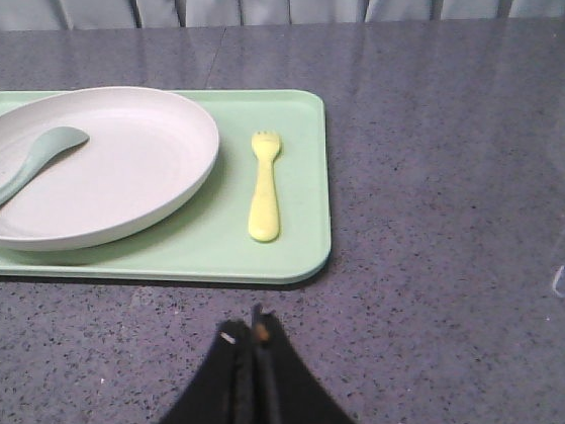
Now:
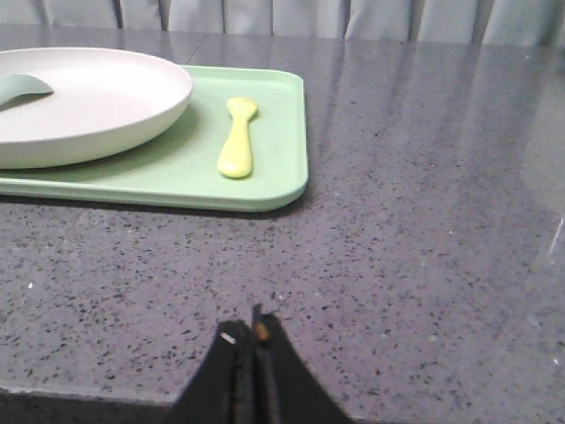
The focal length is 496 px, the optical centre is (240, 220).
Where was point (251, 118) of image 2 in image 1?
[275, 158]
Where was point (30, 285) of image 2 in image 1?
[102, 381]
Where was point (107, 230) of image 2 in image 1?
[157, 311]
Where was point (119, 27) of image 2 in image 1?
[138, 27]
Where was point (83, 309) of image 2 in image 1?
[148, 405]
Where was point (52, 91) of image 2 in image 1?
[88, 138]
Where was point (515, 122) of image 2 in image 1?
[535, 140]
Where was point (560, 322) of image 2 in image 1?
[554, 401]
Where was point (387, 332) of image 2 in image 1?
[403, 420]
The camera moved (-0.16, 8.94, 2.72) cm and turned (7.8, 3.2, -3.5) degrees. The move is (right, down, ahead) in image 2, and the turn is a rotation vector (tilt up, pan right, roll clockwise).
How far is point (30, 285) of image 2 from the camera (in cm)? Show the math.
In image 1: (102, 381)
Lens distortion: small
Corrected for the turn = (102, 381) rotated by (-7.8, -3.2, 3.5) degrees = (50, 453)
Disparity in y = 453 - 285 = 168 px
Pixels from centre = 453 - 220 = 233 px
Depth = (focal length × move down - pixels from centre × move ahead) / disparity = (496 × 8.94 - 233 × 2.72) / 168 = (4434.24 - 633.76) / 168 = 3800.48 / 168 = 22.6 cm
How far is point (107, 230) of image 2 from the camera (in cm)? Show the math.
In image 1: (157, 311)
Lens distortion: small
Corrected for the turn = (157, 311) rotated by (-7.8, -3.2, 3.5) degrees = (117, 378)
Disparity in y = 378 - 230 = 148 px
Pixels from centre = 378 - 220 = 158 px
Depth = (focal length × move down - pixels from centre × move ahead) / disparity = (496 × 8.94 - 158 × 2.72) / 148 = (4434.24 - 429.76) / 148 = 4004.48 / 148 = 27.1 cm
